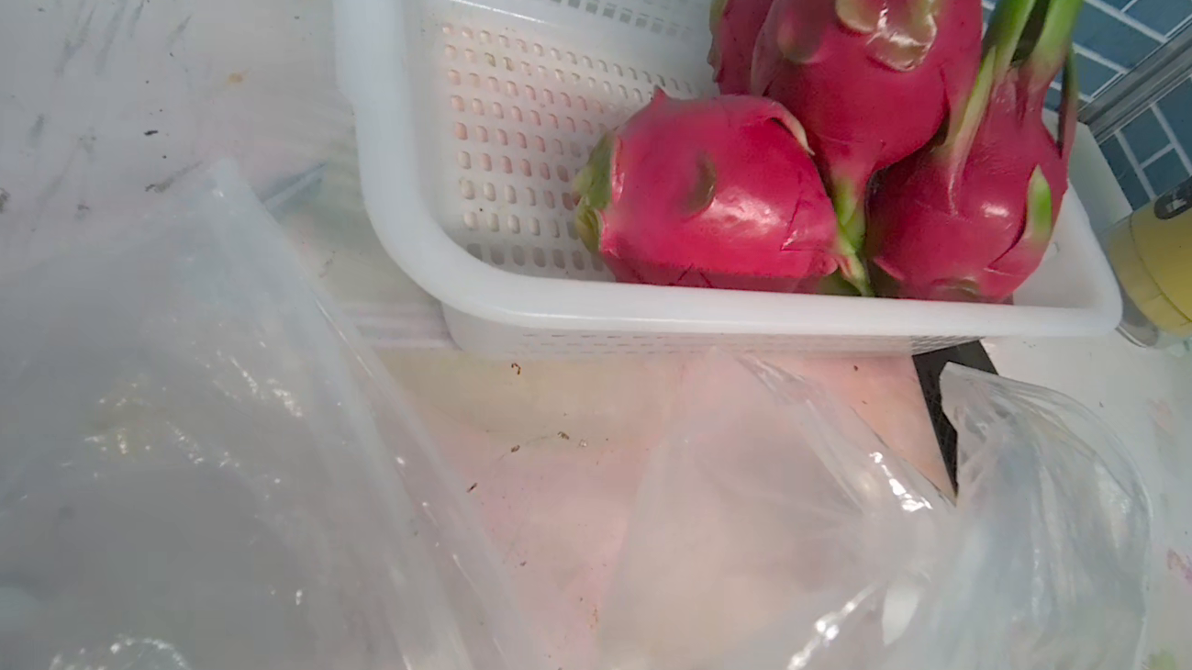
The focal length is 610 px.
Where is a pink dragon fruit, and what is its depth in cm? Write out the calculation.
Location: (869, 43)
Edge pixels: (768, 13), (967, 90)
Apparent size = sqrt((967 - 768)**2 + (90 - 13)**2) = 213 px
Real size ~ 8.0 cm
Depth = focal length * real size / apparent size = 610 * 8.0 / 213 = 22.9 cm
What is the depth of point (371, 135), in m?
0.159
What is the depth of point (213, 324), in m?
0.215
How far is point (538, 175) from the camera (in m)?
0.304
